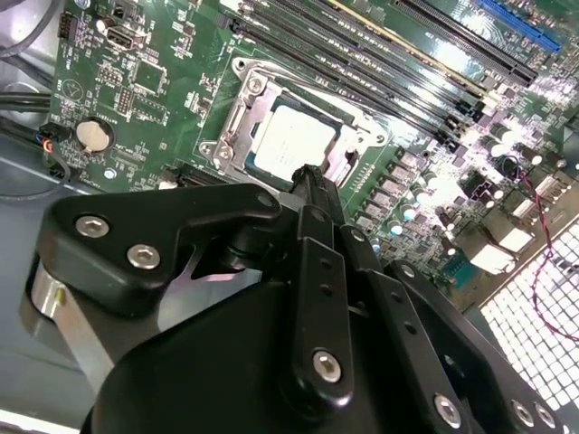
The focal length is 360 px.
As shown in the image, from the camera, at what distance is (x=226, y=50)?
0.200 m

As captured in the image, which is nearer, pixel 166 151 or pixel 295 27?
pixel 295 27

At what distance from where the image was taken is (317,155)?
0.221 metres

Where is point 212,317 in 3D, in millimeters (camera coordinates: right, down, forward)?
(-16, 21, 73)

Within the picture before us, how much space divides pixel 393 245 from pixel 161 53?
20.0 cm

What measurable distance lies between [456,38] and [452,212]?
0.373ft

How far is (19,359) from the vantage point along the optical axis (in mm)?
150

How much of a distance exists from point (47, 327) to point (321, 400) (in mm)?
64

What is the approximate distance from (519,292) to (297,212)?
180mm

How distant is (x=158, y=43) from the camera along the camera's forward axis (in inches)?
7.85

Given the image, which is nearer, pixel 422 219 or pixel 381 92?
pixel 381 92

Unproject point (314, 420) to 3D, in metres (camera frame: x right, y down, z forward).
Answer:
(0.004, 0.036, 0.061)

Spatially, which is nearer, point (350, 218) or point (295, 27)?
point (295, 27)

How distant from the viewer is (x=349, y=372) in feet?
0.216

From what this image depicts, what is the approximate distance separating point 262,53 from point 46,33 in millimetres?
132

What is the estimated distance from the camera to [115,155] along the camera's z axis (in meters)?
0.235

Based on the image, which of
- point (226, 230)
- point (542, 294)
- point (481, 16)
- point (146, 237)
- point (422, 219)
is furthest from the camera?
point (422, 219)

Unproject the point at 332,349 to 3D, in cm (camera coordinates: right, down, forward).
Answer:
(0.8, 2.6, 6.8)

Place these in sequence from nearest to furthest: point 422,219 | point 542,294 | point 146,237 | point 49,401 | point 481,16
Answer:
1. point 146,237
2. point 49,401
3. point 481,16
4. point 542,294
5. point 422,219

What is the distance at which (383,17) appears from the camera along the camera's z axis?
18.8 centimetres

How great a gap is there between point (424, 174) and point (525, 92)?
72 millimetres

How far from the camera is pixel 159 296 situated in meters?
0.073

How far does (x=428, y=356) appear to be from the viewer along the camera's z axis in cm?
7.9
